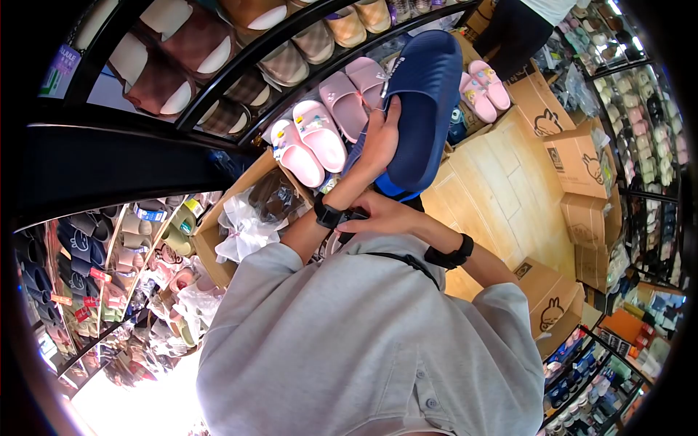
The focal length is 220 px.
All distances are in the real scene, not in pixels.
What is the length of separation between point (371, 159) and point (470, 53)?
0.853 metres

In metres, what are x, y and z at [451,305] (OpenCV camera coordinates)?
(0.179, 0.161, 0.369)

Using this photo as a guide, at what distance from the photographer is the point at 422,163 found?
1.066ft

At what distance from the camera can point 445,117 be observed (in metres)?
0.288

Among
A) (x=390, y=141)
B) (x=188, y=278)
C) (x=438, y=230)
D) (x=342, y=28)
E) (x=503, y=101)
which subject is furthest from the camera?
(x=188, y=278)

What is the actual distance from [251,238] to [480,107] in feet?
3.399

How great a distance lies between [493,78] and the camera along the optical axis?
62.1 cm

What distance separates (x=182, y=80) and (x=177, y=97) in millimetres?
35

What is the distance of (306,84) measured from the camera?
0.561m

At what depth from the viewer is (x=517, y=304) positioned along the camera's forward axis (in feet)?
1.011

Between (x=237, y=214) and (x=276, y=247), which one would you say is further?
(x=237, y=214)

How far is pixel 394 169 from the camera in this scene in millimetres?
361

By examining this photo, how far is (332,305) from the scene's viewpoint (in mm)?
272

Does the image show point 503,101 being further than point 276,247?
Yes

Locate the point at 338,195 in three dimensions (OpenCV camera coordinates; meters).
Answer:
(-0.030, -0.040, 0.373)

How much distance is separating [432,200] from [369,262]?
1311 millimetres

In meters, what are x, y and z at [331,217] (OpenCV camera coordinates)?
(-0.040, -0.003, 0.373)

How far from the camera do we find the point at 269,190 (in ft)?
2.617

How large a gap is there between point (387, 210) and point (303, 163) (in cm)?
38.3

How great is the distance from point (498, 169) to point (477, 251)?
5.224ft

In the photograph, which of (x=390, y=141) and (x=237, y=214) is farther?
(x=237, y=214)

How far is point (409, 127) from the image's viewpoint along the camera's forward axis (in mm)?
332

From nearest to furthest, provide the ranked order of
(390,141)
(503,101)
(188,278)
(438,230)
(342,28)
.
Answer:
(390,141) → (438,230) → (342,28) → (503,101) → (188,278)
